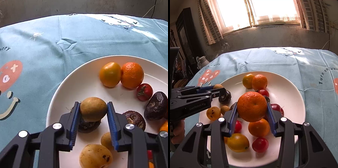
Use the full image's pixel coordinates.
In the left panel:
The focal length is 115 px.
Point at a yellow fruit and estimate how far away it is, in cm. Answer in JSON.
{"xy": [109, 74], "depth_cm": 18.6}
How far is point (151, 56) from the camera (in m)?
0.26
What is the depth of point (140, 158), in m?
0.05
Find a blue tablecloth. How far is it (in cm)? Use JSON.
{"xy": [36, 46], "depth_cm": 25.4}
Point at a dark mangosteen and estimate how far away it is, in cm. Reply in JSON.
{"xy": [87, 126], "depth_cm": 13.8}
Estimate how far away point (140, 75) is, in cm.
18.0
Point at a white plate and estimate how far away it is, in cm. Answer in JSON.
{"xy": [85, 76], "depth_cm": 19.3}
